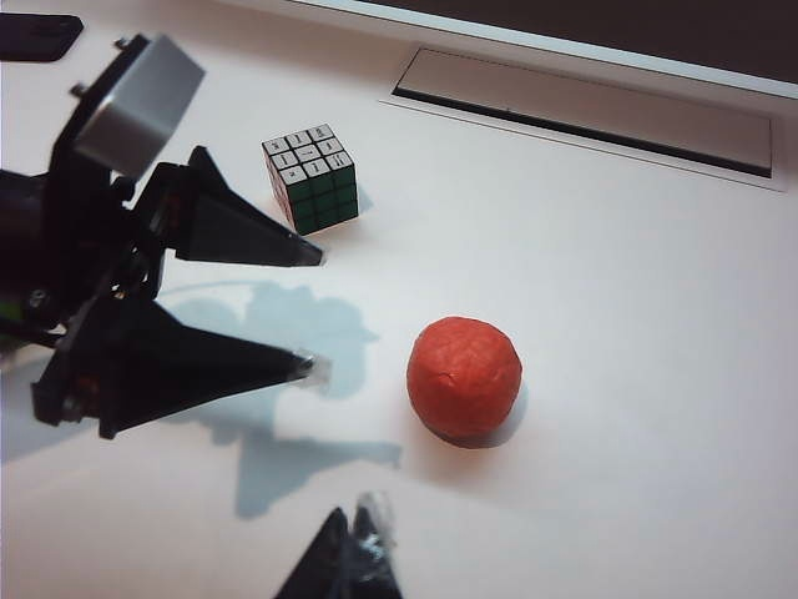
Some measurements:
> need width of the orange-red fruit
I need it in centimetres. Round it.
7
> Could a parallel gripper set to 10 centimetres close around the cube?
yes
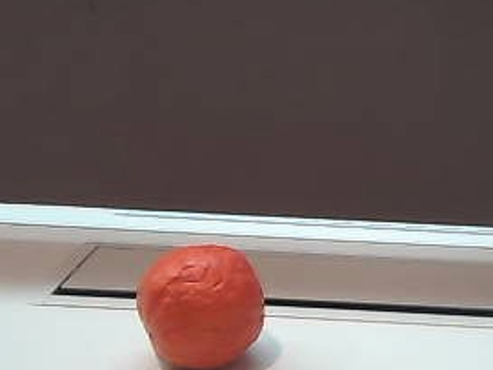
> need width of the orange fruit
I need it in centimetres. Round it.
7
